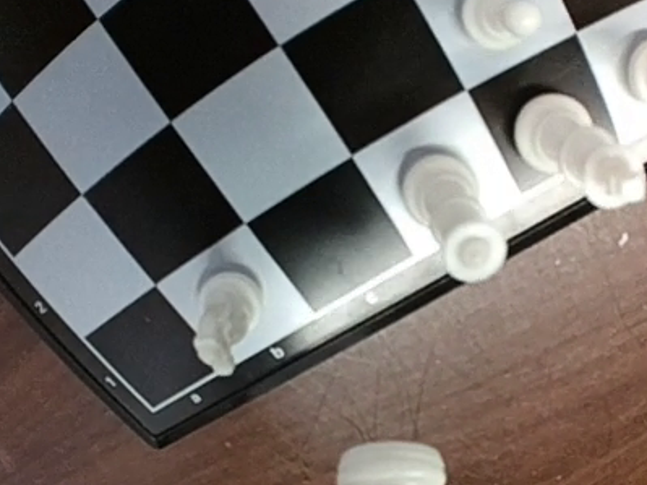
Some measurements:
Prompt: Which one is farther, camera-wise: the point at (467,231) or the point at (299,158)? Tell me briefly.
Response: The point at (299,158) sits farther back.

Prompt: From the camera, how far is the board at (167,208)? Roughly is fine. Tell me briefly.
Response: Approximately 136 mm.

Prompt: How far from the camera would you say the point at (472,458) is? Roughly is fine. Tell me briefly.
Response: It's 192 mm away.

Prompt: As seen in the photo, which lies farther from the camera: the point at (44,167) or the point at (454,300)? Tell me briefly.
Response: The point at (454,300), it's more distant.

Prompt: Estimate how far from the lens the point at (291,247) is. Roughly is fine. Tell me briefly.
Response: The point at (291,247) sits about 140 mm away.

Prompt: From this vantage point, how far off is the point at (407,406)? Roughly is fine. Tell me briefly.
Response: The point at (407,406) sits about 182 mm away.

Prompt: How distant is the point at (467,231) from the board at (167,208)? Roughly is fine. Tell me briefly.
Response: Approximately 77 mm.

